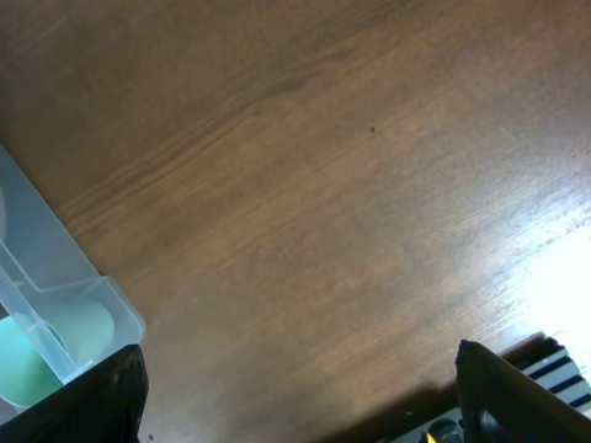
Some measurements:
Relative to the camera, point column 383, row 404 sits at a depth of 0.384 m.
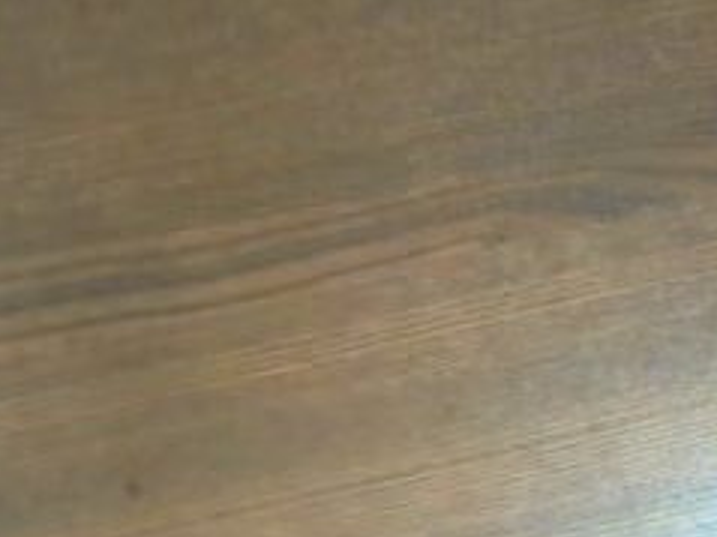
Relative to the camera, point column 82, row 22 sits at a depth of 0.346 m.
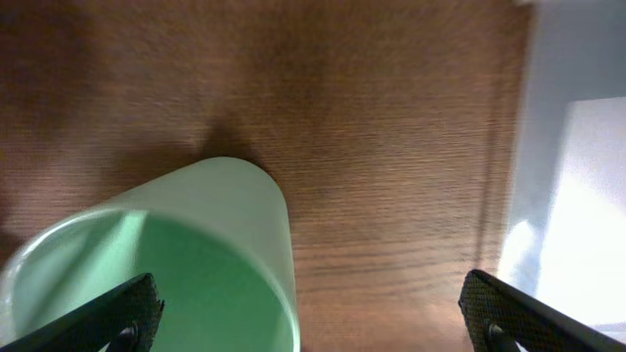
Relative to the camera, point column 380, row 265 sits at a depth of 0.173 m.
